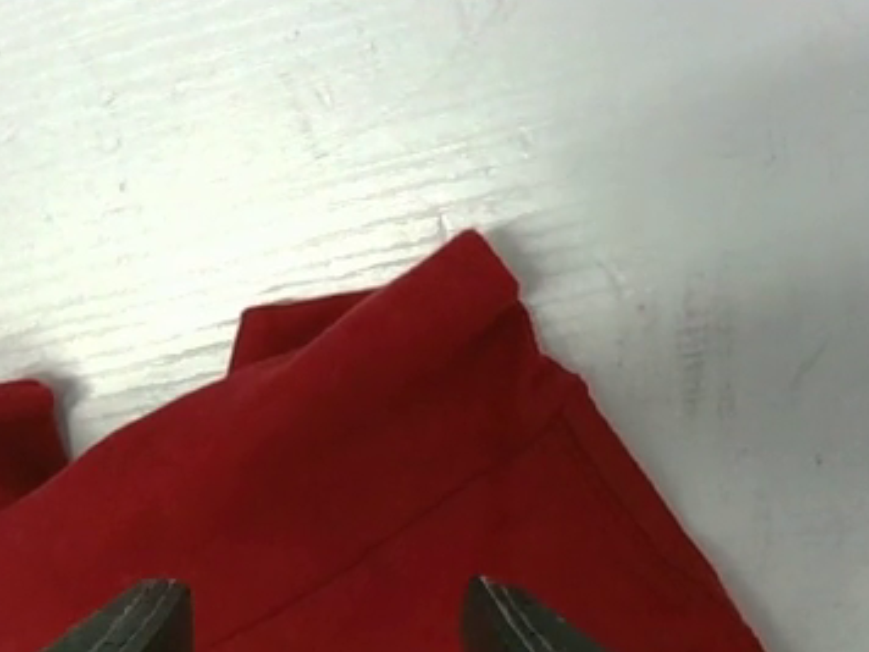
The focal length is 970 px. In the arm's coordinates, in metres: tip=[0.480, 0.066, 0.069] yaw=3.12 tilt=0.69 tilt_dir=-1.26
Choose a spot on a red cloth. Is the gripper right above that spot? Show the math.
Red cloth: pixel (389, 448)
Spot straight below the gripper: (379, 501)
Gap right in the picture ≈ 0.002 m
Gap up in the picture ≈ 0.012 m
Picture right, in the arm's axes = (cos(yaw), sin(yaw)) = (cos(3.12), sin(3.12)) = (-1.000, 0.022)
Picture up, in the arm's axes = (-sin(yaw), cos(yaw)) = (-0.022, -1.000)
Move = gap right * picture right + gap up * picture up = 0.002 * (-1.000, 0.022) + 0.012 * (-0.022, -1.000) = (-0.002, -0.012) m
Target = tip + move = (0.480, 0.066) + (-0.002, -0.012) = (0.478, 0.054) m
Length of the move = sqrt((-0.002)^2 + (-0.012)^2) = 0.012 m
Lined up (within 0.02 m)? 0.012 < 0.02, so yes
